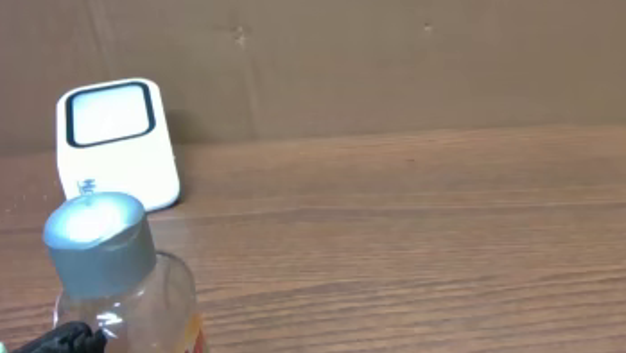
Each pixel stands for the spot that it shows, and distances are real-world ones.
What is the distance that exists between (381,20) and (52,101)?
37.3 cm

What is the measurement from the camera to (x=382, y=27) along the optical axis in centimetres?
58.6

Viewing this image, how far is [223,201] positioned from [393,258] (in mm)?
183

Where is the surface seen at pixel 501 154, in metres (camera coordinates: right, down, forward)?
(0.187, -0.021, 0.556)

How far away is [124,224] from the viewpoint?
0.655 ft

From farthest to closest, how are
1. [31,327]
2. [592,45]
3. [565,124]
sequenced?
[565,124] > [592,45] > [31,327]

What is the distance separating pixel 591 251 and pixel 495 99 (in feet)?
0.81

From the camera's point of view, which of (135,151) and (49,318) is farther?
(135,151)

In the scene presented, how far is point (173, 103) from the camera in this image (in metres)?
0.66

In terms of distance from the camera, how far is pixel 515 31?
565 millimetres

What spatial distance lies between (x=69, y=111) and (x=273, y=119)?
0.652 ft

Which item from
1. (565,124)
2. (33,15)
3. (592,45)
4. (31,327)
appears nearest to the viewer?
(31,327)

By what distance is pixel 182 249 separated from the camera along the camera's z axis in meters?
0.48

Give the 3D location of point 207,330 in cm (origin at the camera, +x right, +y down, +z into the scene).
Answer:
(-6.5, 9.8, 39.5)

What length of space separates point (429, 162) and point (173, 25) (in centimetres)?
29.8

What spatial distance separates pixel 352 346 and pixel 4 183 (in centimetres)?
44.5

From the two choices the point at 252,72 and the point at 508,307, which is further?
the point at 252,72

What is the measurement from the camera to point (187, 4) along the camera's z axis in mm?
607

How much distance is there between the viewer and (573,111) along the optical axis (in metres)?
0.60

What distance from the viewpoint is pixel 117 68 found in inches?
25.79

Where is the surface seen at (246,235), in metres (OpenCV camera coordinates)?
(-0.051, 0.047, 0.490)

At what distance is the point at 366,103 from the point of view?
2.062ft
